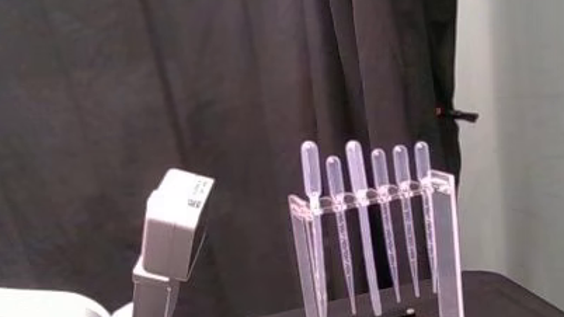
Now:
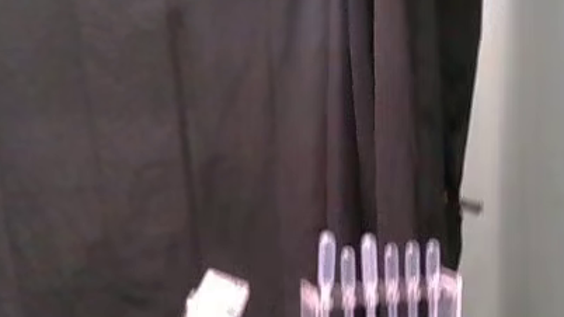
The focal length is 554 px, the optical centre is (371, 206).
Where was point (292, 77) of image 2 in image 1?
[266, 0]
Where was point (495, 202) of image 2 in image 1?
[491, 110]
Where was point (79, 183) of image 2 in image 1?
[65, 136]
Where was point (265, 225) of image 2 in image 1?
[259, 157]
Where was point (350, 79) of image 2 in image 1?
out of view
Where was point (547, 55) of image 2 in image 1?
out of view
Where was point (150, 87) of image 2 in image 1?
[121, 28]
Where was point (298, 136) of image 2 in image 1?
[280, 62]
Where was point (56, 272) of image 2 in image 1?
[58, 229]
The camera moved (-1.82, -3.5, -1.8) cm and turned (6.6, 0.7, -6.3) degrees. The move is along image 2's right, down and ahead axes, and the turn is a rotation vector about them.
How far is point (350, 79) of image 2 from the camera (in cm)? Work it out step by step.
Same point in image 1: out of view, so can't triangulate
Depth ~ 104.4 cm
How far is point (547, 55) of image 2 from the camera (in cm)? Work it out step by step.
Same point in image 1: out of view, so can't triangulate
Depth ~ 110.8 cm
